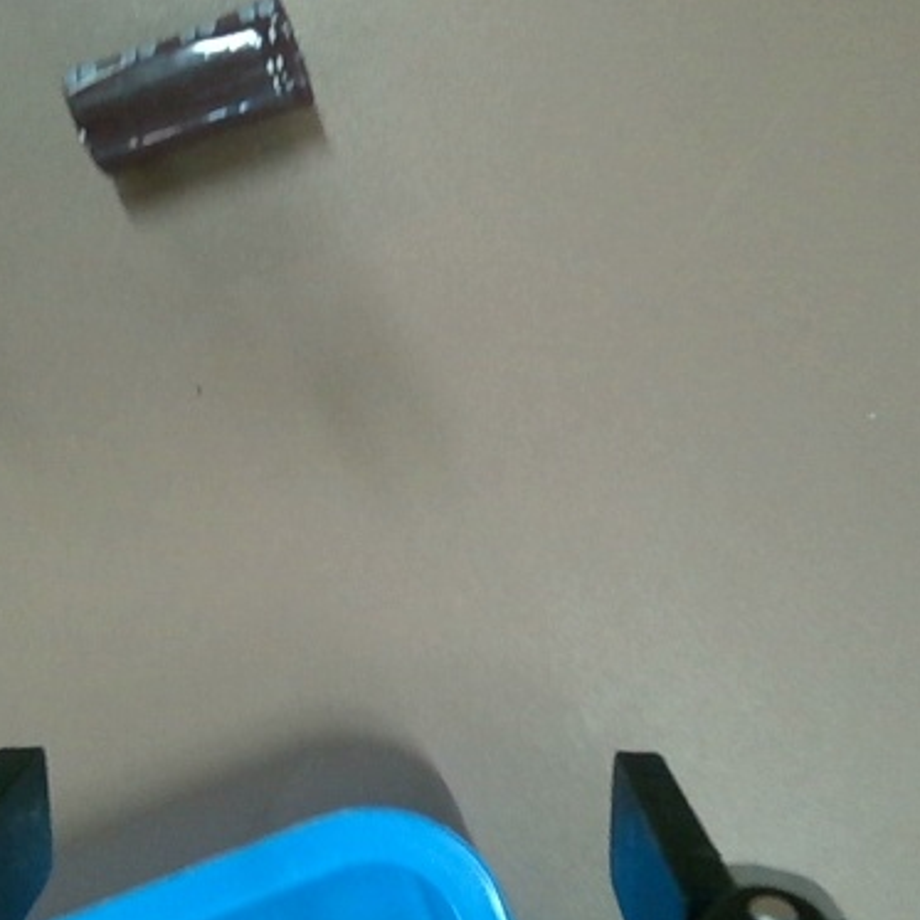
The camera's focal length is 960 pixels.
- What is the longest dimension of the dark maroon electrolytic capacitor @ (230, 72)?
- 2.3 inches.
- Tell me if the dark maroon electrolytic capacitor @ (230, 72) would slide into a 2 inches opening without touching the sides. Answer yes or no.
- Yes.
